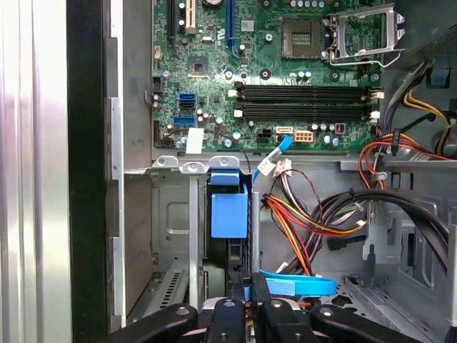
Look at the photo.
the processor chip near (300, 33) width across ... 4.1 centimetres.
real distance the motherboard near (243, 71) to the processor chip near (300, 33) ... 7.3 centimetres.
